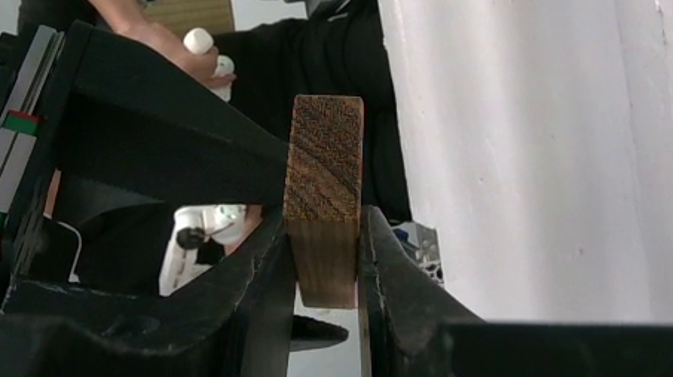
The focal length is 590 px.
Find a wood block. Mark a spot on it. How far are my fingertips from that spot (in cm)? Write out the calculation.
Where the fingertips would meet: at (327, 216), depth ≈ 14.9 cm
Wood block: at (326, 158), depth ≈ 12.0 cm
Forward = object depth − fingertip depth = 12.0 − 14.9 = -2.9 cm
Right of the fingertips ≈ 0.1 cm
Down from the fingertips ≈ -1.6 cm
Straight-line distance = √(forward² + right² + down²) = √((-2.9)² + 0.1² + (-1.6)²) = 3.3 cm
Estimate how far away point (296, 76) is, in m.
0.998
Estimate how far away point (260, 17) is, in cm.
176.0
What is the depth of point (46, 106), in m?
0.141
